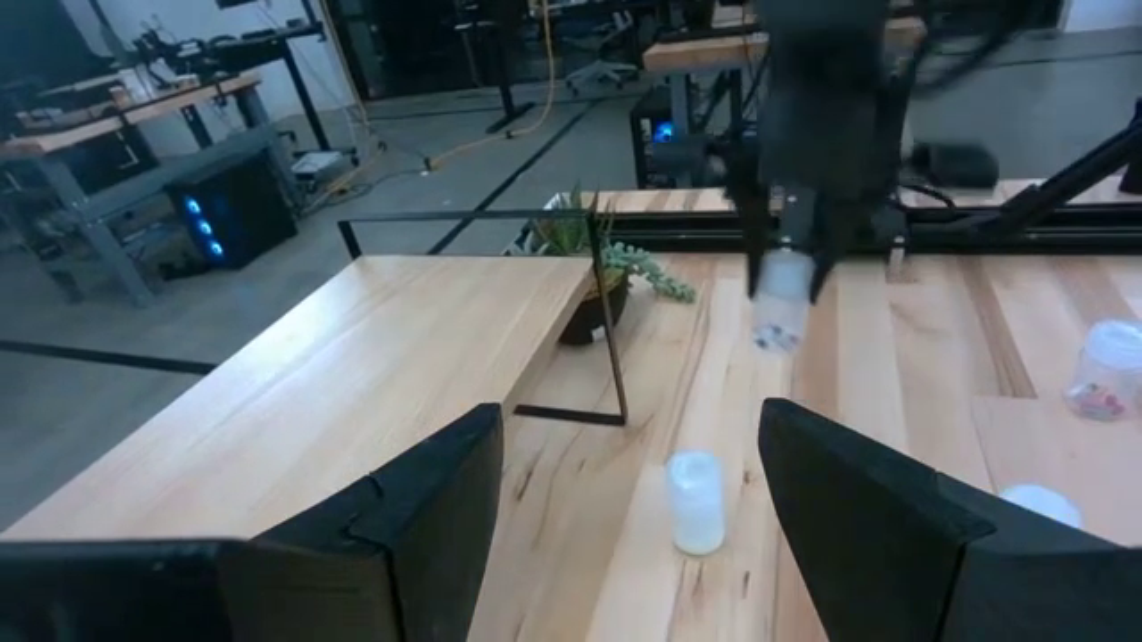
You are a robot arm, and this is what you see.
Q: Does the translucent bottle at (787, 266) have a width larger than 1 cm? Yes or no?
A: yes
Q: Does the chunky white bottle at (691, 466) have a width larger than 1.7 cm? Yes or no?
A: yes
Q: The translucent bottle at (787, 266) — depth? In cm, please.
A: 35 cm
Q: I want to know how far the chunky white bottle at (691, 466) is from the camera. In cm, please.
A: 34 cm
